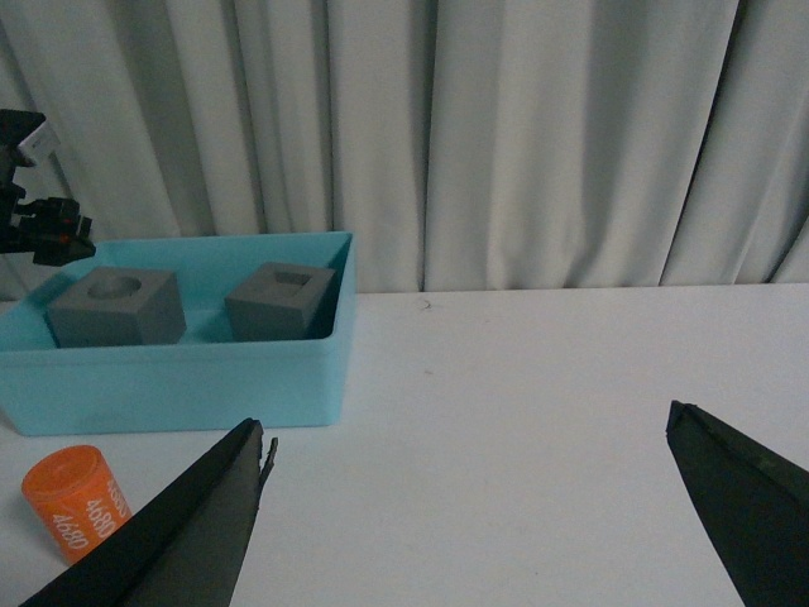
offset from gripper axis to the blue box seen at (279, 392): Left: 11.9 centimetres / down: 21.6 centimetres.
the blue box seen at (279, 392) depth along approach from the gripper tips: 27.1 centimetres.
